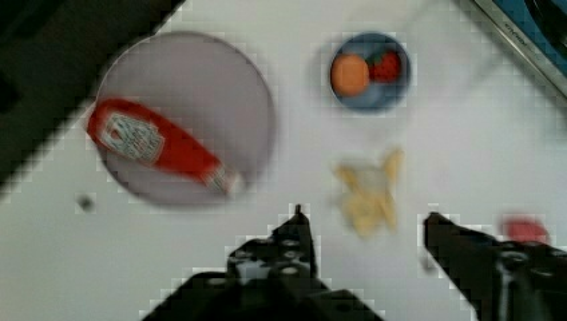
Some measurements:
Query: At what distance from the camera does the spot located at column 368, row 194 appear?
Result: 60.2 centimeters
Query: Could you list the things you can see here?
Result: I can see a plate, a red bottle, a small bowl with an orange item and a red item in it, a pale yellow object, a blurry red object at the right, and dark gripper parts.
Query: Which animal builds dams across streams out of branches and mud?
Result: The beaver
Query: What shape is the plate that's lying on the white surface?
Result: The plate is round.
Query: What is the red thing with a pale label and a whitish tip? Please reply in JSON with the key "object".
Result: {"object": "bottle"}
